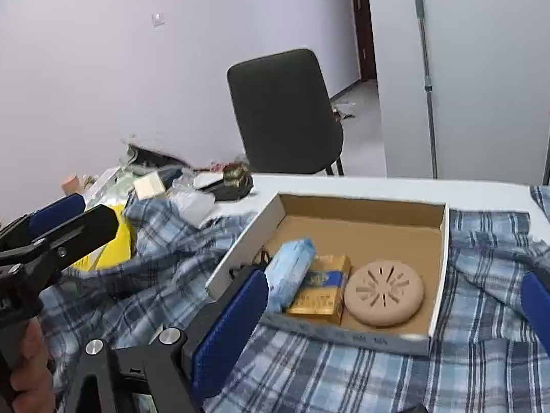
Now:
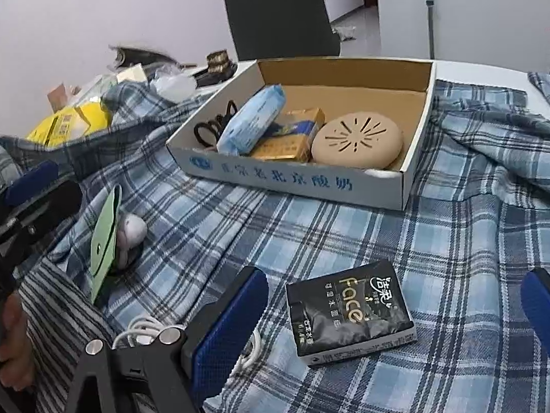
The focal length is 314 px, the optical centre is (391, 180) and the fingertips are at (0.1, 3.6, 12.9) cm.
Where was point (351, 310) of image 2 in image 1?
out of view
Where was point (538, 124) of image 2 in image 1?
[540, 264]
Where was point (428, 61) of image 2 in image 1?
[441, 201]
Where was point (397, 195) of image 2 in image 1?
[425, 347]
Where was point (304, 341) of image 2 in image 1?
out of view
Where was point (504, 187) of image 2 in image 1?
[511, 326]
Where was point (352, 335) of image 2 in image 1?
out of view
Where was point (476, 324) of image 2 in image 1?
out of view
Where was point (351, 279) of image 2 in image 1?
out of view
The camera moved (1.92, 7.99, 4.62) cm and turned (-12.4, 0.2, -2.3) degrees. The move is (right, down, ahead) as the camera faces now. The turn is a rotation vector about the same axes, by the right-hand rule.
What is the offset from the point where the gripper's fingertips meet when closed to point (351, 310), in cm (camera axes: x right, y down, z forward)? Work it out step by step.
Same point in image 1: out of view, so can't triangulate
Depth ≈ 15.4 cm
Right of the camera ≈ -2.1 cm
Down from the camera ≈ 6.8 cm
Offset = (right, down, depth) - fingertips = (-2.1, 6.8, 15.4) - (0.1, 3.6, 12.9) = (-2.2, 3.2, 2.5) cm
Would closing now pinch that exact spot? no
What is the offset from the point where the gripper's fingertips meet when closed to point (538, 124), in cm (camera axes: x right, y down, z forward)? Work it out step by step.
Same point in image 1: (540, 264)
Lens distortion: too large to triangulate
Depth ≈ 25.9 cm
Right of the camera ≈ 13.3 cm
Down from the camera ≈ -5.1 cm
Offset = (right, down, depth) - fingertips = (13.3, -5.1, 25.9) - (0.1, 3.6, 12.9) = (13.2, -8.7, 13.0) cm
Would closing now pinch that exact spot? no
